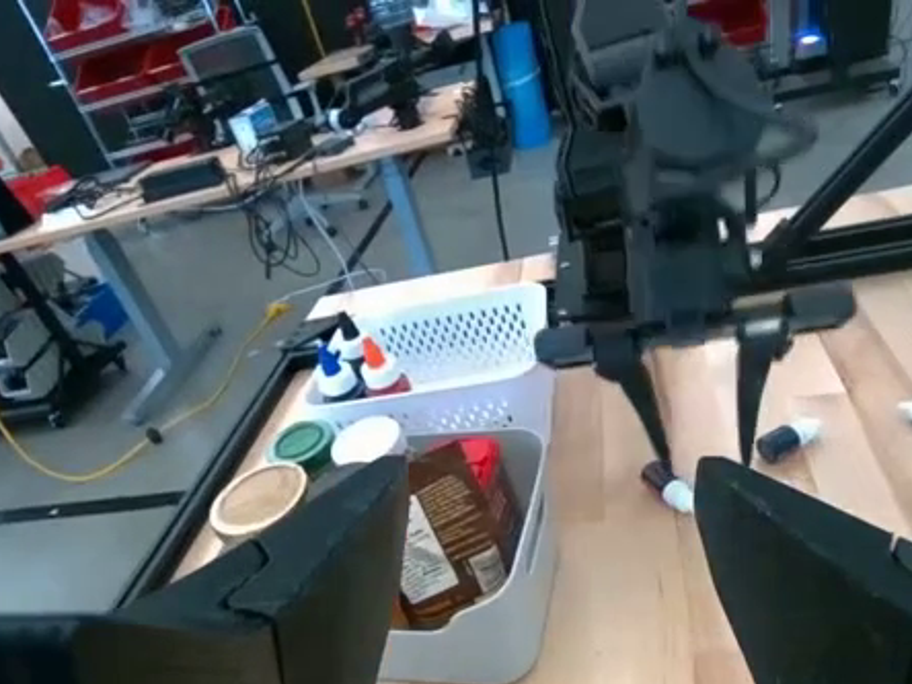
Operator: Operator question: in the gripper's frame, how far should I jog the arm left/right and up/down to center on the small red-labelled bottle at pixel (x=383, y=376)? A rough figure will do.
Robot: 0.10 m to the left, then 0.12 m down
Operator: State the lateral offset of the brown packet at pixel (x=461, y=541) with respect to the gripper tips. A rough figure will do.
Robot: 0.03 m to the left
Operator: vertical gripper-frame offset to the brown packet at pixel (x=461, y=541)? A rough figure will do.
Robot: 0.16 m down
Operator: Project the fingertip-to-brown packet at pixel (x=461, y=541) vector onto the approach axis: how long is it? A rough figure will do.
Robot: 0.22 m
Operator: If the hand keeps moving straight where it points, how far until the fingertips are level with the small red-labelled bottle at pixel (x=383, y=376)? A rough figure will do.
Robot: 0.38 m
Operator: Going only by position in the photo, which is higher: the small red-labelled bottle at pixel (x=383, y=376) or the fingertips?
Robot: the small red-labelled bottle at pixel (x=383, y=376)
